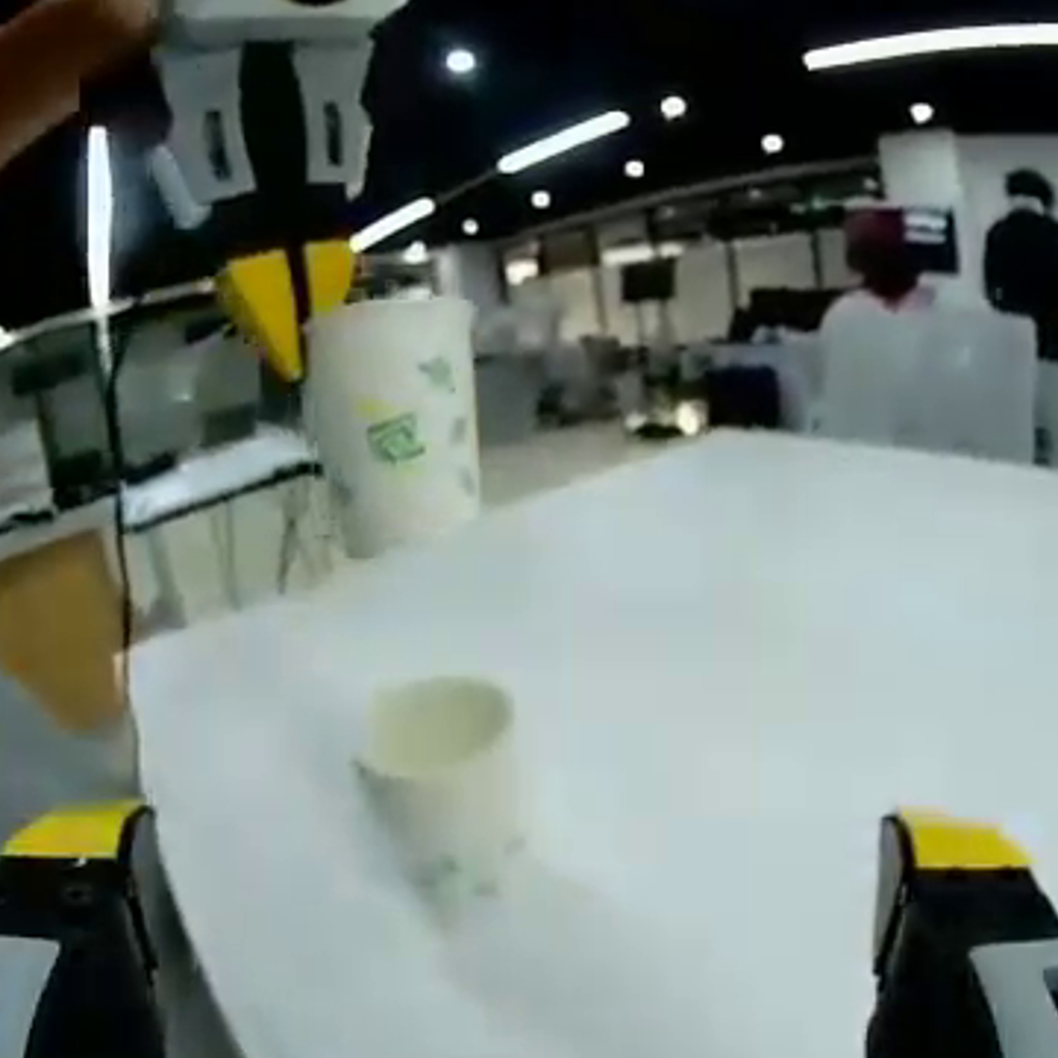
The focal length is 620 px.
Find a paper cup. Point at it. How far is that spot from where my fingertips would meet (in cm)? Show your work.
Where the fingertips would meet: pixel (559, 798), depth ≈ 12.8 cm
Paper cup: pixel (392, 415), depth ≈ 20.1 cm
Forward = object depth − fingertip depth = 20.1 − 12.8 = 7.3 cm
Right of the fingertips ≈ -5.0 cm
Down from the fingertips ≈ -9.8 cm
Distance = √(forward² + right² + down²) = √(7.3² + (-5.0)² + (-9.8)²) = 13.2 cm
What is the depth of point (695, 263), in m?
5.174
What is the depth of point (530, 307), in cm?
552.2
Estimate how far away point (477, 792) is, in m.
0.244
